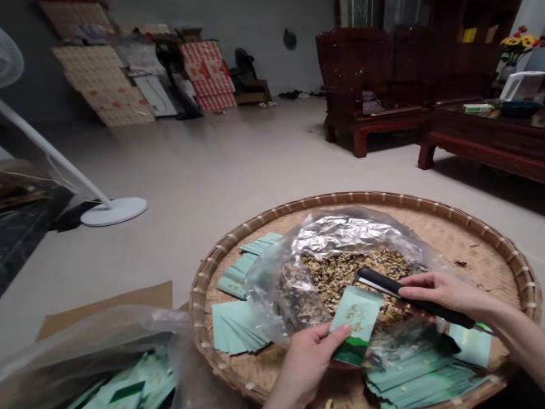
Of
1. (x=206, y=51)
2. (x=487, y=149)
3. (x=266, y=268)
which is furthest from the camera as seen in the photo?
(x=206, y=51)

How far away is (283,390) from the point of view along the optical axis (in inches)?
10.67

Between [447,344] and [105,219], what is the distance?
2.08 metres

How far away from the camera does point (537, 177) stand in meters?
1.02

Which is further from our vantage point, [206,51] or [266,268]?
[206,51]

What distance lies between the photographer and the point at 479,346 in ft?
1.08

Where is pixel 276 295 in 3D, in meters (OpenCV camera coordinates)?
(0.007, 0.195, 0.417)

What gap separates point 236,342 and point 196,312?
0.340 ft

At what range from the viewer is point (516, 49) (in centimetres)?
195.8

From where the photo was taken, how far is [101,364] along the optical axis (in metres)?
0.71

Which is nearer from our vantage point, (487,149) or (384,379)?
(384,379)

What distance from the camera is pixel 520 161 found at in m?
1.04

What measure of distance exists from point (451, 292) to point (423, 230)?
0.41m

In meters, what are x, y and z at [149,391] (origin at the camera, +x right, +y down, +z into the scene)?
(-0.253, 0.524, 0.596)

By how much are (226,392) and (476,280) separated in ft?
1.74

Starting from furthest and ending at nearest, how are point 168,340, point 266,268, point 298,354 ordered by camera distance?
point 168,340 > point 266,268 > point 298,354

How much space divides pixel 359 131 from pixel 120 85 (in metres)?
3.90

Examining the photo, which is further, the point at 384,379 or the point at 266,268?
the point at 266,268

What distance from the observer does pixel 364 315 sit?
0.32 meters

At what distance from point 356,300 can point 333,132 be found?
8.077 ft

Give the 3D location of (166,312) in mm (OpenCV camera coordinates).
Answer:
(-212, 297, 585)

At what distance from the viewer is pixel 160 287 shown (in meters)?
0.79

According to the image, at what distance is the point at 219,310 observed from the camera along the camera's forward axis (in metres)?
0.55
